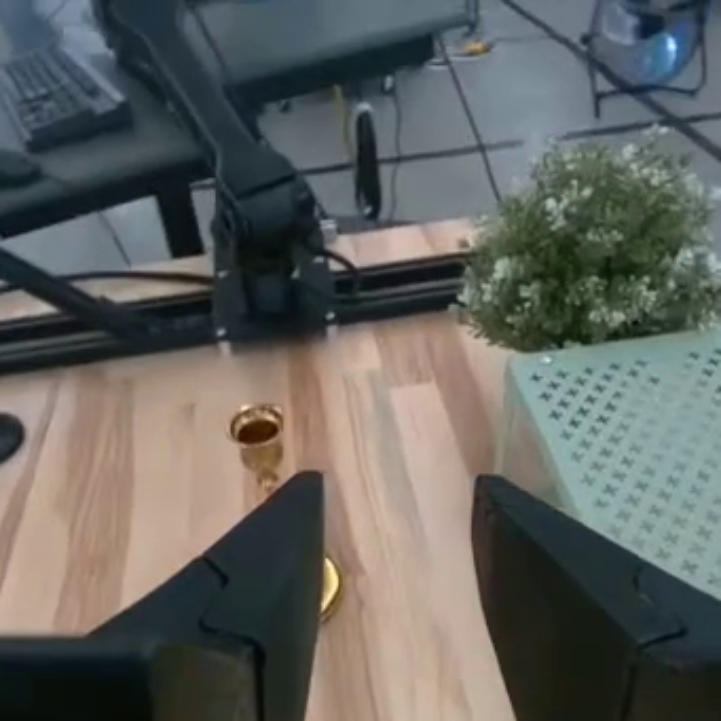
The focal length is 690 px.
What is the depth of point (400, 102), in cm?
340.6
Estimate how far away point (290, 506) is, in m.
0.090
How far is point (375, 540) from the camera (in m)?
0.495
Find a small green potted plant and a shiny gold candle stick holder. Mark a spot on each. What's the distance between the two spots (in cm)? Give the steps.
Small green potted plant: at (595, 267), depth: about 43.5 cm
Shiny gold candle stick holder: at (256, 423), depth: about 37.3 cm
Gap across the image: about 22.8 cm
Depth gap = 43.5 - 37.3 = 6.2 cm
Distance = sqrt(gap across the image^2 + depth gap^2) = sqrt(22.8^2 + 6.2^2) = 23.6 cm
